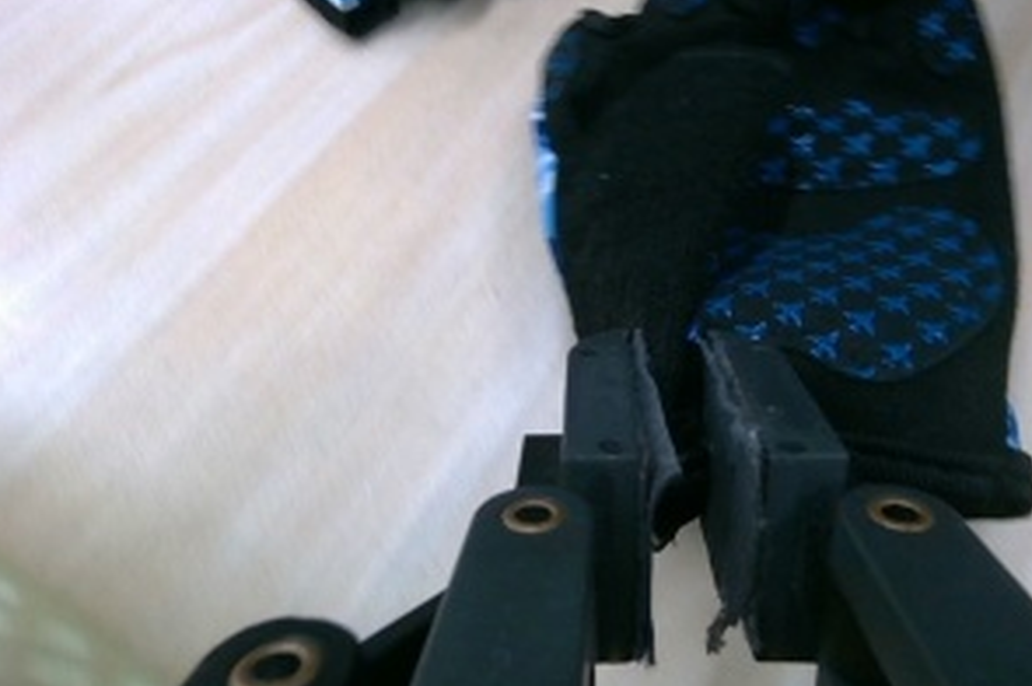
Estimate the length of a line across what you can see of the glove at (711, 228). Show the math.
Real size ≈ 6.9 cm
Edge pixels: (550, 241), (1010, 206)
Apparent size = √((1010 − 550)² + (241 − 206)²) = 461 px
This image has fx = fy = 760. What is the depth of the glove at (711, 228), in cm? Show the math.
Depth = focal length × real size ÷ apparent size = 760 × 6.9 ÷ 461 = 11.4 cm
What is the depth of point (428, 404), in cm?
14.5
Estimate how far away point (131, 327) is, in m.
0.159
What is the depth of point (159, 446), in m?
0.144
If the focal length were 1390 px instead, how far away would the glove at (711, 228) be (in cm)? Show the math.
Depth = focal length × real size ÷ apparent size = 1390 × 6.9 ÷ 461 = 20.8 cm
